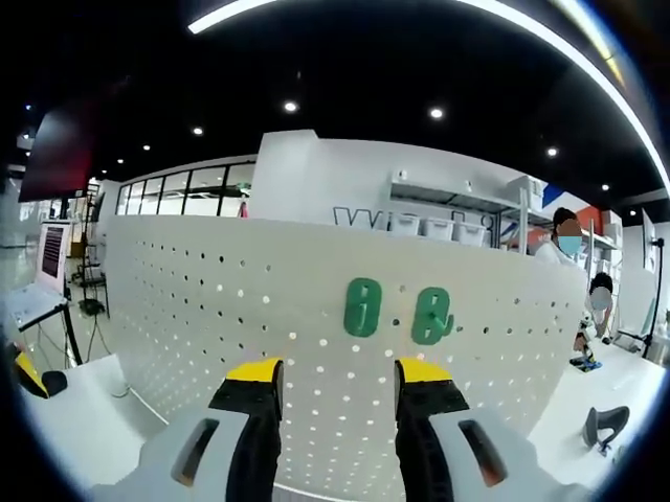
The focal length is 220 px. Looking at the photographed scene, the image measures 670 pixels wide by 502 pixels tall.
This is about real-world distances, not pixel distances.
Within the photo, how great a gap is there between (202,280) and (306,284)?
0.111 meters

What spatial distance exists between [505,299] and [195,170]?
16.169ft

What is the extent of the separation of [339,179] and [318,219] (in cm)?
55.8

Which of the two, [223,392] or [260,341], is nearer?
[223,392]

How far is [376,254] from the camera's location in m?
0.156

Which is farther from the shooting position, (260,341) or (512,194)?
(512,194)

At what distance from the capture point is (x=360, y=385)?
0.527ft

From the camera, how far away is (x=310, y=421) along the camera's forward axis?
0.559 ft

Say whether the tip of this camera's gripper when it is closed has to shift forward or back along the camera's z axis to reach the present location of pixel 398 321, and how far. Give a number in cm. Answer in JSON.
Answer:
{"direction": "forward", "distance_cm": 2.7}

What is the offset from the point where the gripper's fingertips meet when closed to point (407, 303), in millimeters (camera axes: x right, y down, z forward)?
(39, -23, 25)

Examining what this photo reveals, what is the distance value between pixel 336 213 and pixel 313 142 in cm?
105.7

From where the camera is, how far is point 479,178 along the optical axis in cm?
230.8

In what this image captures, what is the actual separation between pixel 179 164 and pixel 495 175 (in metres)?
5.864

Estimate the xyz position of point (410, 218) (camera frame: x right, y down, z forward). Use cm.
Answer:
(67.1, -38.0, 195.7)

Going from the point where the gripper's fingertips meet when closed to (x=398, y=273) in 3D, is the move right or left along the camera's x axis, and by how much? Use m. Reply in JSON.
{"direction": "right", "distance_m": 0.031}

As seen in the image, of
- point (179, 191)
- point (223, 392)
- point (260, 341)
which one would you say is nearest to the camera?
point (223, 392)

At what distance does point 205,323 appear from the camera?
18.7 centimetres

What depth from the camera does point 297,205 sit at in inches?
97.83

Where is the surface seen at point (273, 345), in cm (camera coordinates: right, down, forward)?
(-5.5, 7.4, 17.3)

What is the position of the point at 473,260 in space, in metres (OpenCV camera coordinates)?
(0.101, 0.002, 0.143)

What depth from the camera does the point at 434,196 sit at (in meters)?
2.139

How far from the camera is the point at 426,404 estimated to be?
0.063 metres

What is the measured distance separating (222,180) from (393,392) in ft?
13.698

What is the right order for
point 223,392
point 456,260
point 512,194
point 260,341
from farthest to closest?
point 512,194, point 260,341, point 456,260, point 223,392

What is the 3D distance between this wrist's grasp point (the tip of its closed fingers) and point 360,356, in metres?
0.039

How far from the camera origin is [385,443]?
15.8 cm
